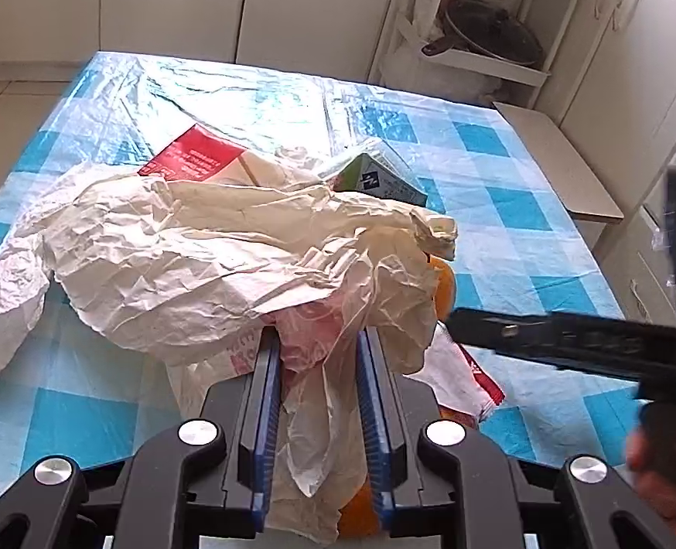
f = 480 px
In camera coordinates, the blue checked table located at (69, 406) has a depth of 20.9 cm.
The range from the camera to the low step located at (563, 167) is 87.2 cm.
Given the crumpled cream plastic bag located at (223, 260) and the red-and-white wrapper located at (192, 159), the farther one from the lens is the red-and-white wrapper.
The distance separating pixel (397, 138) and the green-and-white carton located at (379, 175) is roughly 23.8 cm.
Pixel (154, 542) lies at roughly 5.4 cm from the camera.
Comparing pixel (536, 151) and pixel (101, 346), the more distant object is pixel (536, 151).
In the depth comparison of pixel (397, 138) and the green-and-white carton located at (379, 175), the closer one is the green-and-white carton located at (379, 175).
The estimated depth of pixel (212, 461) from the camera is 7.6 cm.
